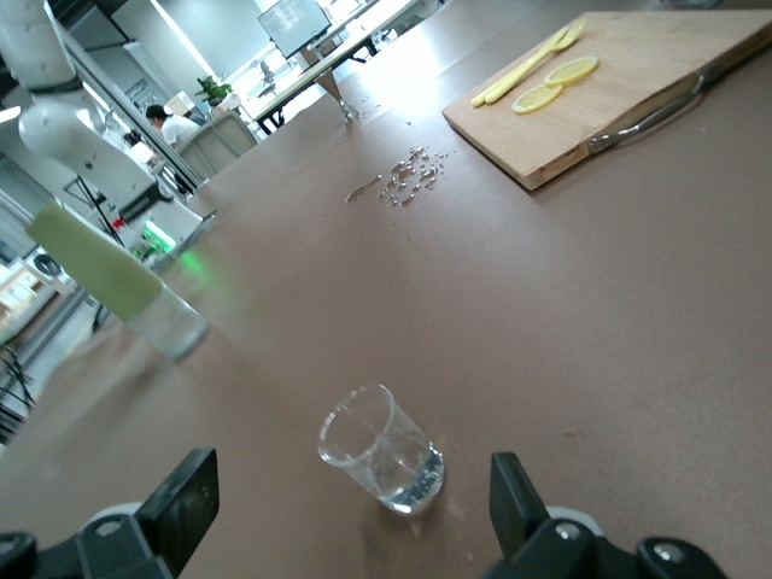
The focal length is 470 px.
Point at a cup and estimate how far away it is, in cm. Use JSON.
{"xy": [414, 467], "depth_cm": 24.3}
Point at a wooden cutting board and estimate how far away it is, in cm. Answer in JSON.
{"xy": [653, 53], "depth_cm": 44.7}
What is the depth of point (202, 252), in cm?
98.4
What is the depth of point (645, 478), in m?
0.203
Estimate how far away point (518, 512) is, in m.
0.118
